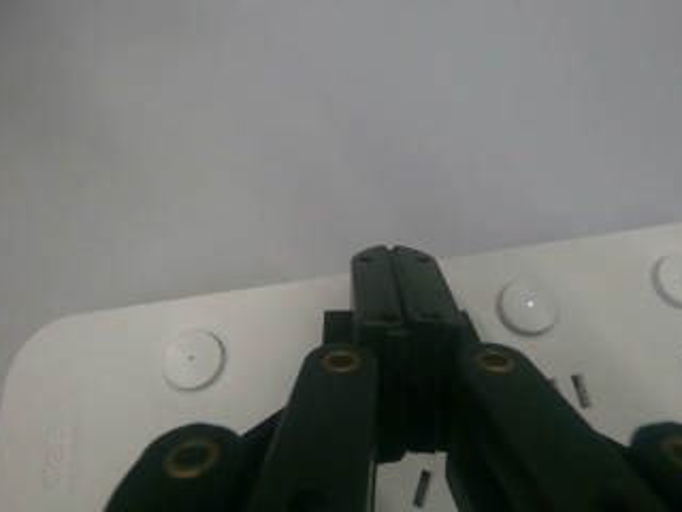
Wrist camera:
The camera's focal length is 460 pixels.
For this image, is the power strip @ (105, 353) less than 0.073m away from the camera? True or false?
false
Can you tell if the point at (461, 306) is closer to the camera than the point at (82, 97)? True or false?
true
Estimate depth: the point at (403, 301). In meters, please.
0.076m
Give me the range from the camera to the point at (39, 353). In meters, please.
0.114m
